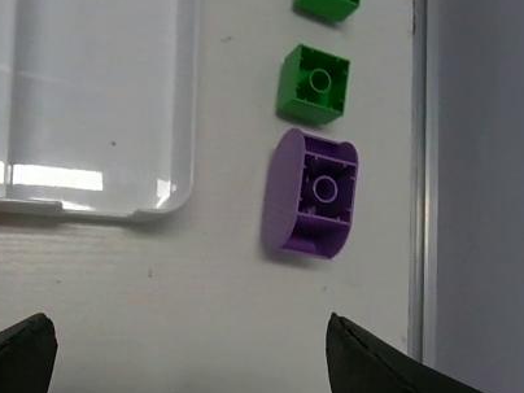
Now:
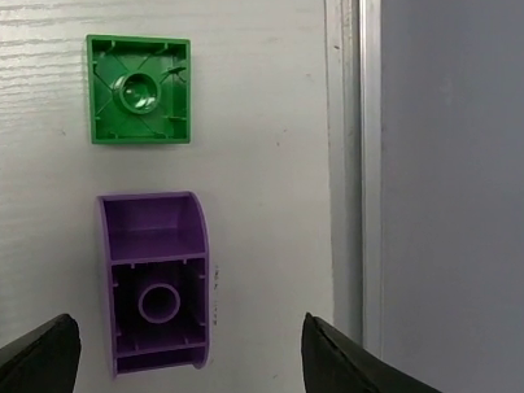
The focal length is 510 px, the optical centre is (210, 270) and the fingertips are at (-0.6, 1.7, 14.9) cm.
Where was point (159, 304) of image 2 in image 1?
[324, 191]
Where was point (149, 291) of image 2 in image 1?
[320, 179]
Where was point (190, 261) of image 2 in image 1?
[347, 166]
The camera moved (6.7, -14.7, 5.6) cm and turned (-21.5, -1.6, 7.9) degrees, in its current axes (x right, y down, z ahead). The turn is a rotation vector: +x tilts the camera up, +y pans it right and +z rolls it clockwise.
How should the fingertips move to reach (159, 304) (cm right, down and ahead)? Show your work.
Match in image 1: (324, 191)
Lens distortion: small
Corrected for the turn = (324, 191) rotated by (21.5, 1.6, -7.9) degrees = (329, -49)
Shift in y = -49 - 304 = -353 px
Pixels from centre = -49 - 270 = -319 px
Depth = (focal length × move down - pixels from centre × move ahead) / shift = (510 × (-14.7) - (-319) × 5.6) / (-353) = (-7497 - (-1786.4)) / (-353) = -5710.6 / (-353) = 16.2 cm
Right of the camera = (x - centre x) × depth / focal length = (159 - 210) × 16.2 / 510 = -1.6 cm
Down from the camera = (y - centre y) × depth / focal length = (304 - 270) × 16.2 / 510 = 1.1 cm
Offset = (right, down, depth) - fingertips = (-1.6, 1.1, 16.2) - (-0.6, 1.7, 14.9) = (-1.0, -0.6, 1.3) cm
Between the fingers? maybe
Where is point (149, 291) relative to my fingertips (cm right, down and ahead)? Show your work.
Match in image 1: (320, 179)
Lens distortion: small
Corrected for the turn = (320, 179) rotated by (21.5, 1.6, -7.9) degrees = (324, -64)
Shift in y = -64 - 291 = -355 px
Pixels from centre = -64 - 270 = -334 px
Depth = (focal length × move down - pixels from centre × move ahead) / shift = (510 × (-14.7) - (-334) × 5.6) / (-355) = (-7497 - (-1870.4)) / (-355) = -5626.6 / (-355) = 15.8 cm
Right of the camera = (x - centre x) × depth / focal length = (149 - 210) × 15.8 / 510 = -1.9 cm
Down from the camera = (y - centre y) × depth / focal length = (291 - 270) × 15.8 / 510 = 0.7 cm
Offset = (right, down, depth) - fingertips = (-1.9, 0.7, 15.8) - (-0.6, 1.7, 14.9) = (-1.3, -1.0, 0.9) cm
Between the fingers? maybe
